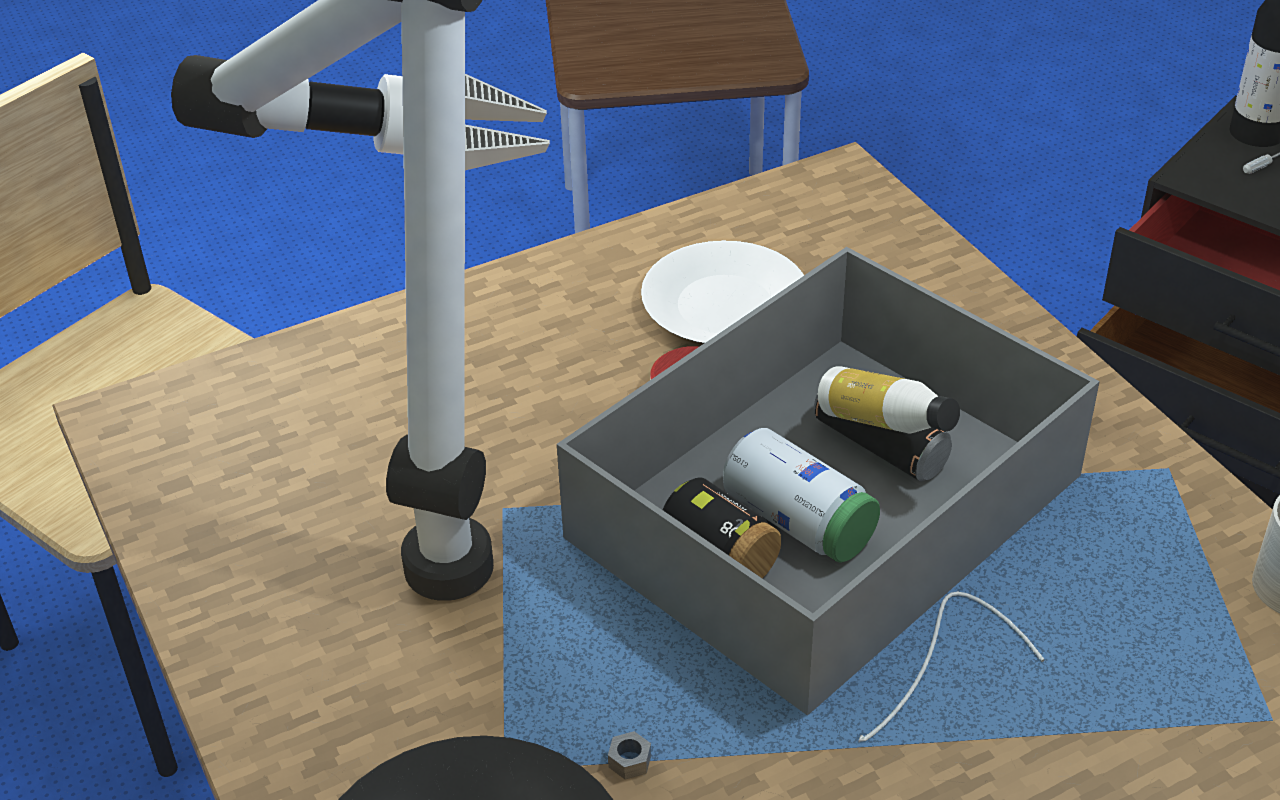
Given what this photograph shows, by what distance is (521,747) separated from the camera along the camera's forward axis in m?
1.441

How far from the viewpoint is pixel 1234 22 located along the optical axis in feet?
13.264

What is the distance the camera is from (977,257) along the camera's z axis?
195.3cm

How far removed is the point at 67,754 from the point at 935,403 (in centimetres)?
156.8

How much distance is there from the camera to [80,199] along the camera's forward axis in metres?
2.474

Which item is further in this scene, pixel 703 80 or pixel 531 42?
pixel 531 42

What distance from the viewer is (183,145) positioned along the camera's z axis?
3.759 meters

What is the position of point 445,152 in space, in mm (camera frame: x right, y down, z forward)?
(-151, -192, 1371)

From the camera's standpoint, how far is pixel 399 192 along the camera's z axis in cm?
361.1

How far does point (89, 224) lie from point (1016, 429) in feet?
4.661

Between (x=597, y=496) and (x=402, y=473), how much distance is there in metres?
0.174

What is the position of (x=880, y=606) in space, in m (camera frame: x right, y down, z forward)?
(0.203, 0.174, 1.489)

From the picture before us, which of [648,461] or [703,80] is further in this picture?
[703,80]

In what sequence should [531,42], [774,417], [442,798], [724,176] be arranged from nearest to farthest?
[442,798] < [774,417] < [724,176] < [531,42]

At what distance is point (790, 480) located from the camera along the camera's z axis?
62.80 inches

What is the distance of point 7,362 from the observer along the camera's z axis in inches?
127.31

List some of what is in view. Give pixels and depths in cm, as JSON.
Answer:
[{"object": "jar", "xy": [726, 524], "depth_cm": 156.0}]

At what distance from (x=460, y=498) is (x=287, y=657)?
0.213 metres
